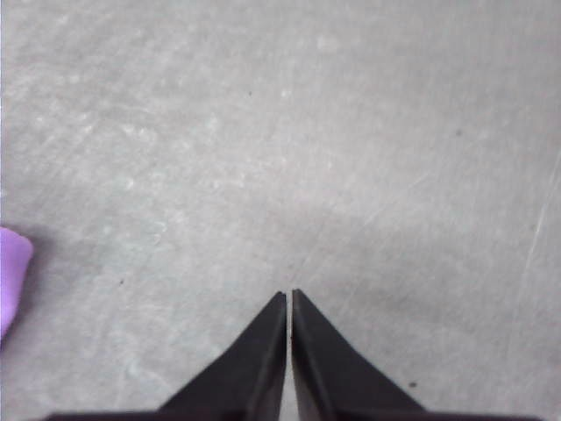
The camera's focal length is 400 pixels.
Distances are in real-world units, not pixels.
spatial distance the spot at (476, 150) to the spot at (221, 246): 0.263 m
the spot at (203, 322) ↔ the spot at (187, 28) distance: 0.376 m
camera proximity the spot at (257, 239) vs the spot at (187, 28): The spot at (257, 239)
